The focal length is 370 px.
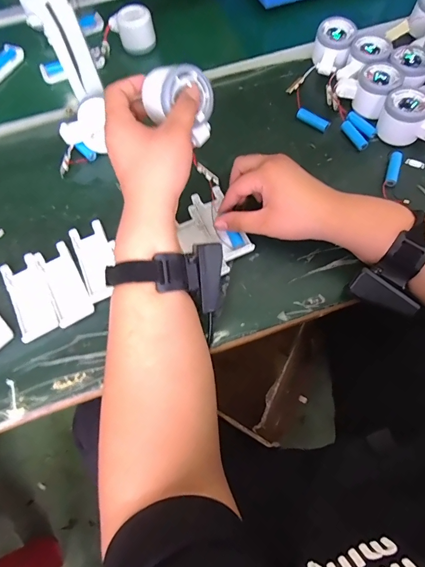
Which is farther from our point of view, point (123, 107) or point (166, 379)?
point (123, 107)

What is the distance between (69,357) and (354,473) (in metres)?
0.313

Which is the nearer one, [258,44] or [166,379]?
[166,379]

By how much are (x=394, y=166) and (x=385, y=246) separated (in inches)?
6.58

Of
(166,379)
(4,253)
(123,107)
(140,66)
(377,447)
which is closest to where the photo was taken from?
(166,379)

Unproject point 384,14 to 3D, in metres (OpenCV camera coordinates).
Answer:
(0.352, -0.551, 0.716)

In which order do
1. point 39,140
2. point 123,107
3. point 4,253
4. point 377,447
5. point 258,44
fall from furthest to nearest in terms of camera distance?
point 258,44, point 39,140, point 4,253, point 377,447, point 123,107

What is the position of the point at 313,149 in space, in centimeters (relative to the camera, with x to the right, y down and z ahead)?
(14.2, -18.9, 50.2)

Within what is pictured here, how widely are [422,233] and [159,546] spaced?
34.3cm

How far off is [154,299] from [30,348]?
0.178 m

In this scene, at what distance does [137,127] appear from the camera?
334 mm

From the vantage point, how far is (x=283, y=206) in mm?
389

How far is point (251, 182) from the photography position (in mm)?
401

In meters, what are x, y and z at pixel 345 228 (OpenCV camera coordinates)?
(0.140, -0.058, 0.378)

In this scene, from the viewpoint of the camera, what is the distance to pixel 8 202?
1.662 feet

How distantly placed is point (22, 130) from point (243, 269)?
40.8cm

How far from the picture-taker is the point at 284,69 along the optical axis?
0.557 meters

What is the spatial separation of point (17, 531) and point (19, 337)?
80.1cm

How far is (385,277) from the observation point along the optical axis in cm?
37.2

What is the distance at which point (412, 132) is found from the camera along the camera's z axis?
46.9cm

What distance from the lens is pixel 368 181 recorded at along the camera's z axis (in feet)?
1.531

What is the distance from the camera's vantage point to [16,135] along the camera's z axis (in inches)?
21.73

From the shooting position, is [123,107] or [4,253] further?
[4,253]
